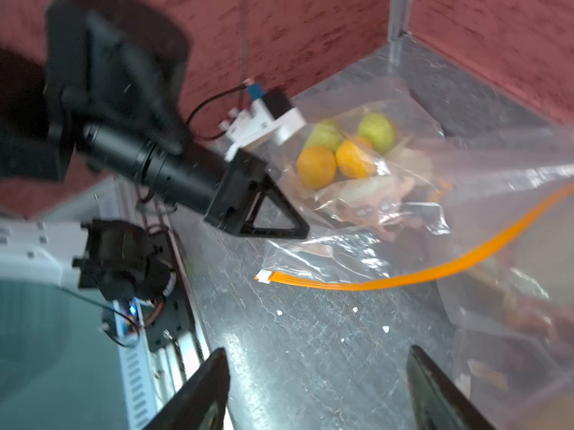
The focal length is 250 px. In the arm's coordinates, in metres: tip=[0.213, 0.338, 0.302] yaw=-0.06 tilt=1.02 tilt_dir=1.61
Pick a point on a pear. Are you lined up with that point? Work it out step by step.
Pear: pixel (324, 134)
Where the gripper would land, going straight down: (349, 379)
Offset right in the picture ≈ -0.021 m
Offset up in the picture ≈ 0.361 m
Picture right, in the arm's axes = (cos(yaw), sin(yaw)) = (cos(-0.06), sin(-0.06)) = (0.998, -0.060)
Picture up, in the arm's axes = (-sin(yaw), cos(yaw)) = (0.060, 0.998)
Move = offset right * picture right + offset up * picture up = -0.021 * (0.998, -0.060) + 0.361 * (0.060, 0.998) = (0.001, 0.362) m
Target = tip + move = (0.213, 0.338) + (0.001, 0.362) = (0.214, 0.700) m
Length of the move = sqrt(0.001^2 + 0.362^2) = 0.362 m
Lined up (within 0.02 m)? 0.362 >= 0.02, so no
